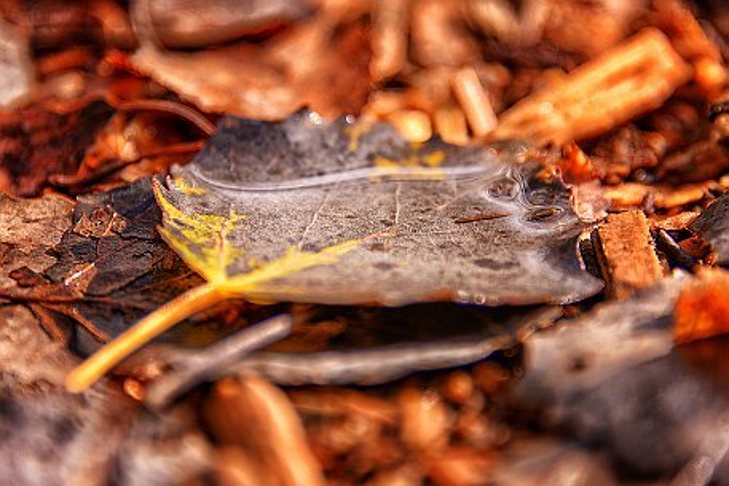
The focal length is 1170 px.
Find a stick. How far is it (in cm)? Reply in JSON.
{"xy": [214, 359], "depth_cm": 13.7}
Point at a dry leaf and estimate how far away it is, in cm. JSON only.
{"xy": [361, 222], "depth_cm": 16.1}
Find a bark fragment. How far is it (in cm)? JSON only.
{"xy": [627, 254], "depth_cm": 15.7}
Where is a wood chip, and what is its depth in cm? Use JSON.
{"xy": [600, 93], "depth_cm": 21.5}
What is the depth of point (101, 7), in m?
0.246
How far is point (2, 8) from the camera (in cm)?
24.3
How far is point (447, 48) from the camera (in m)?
0.240
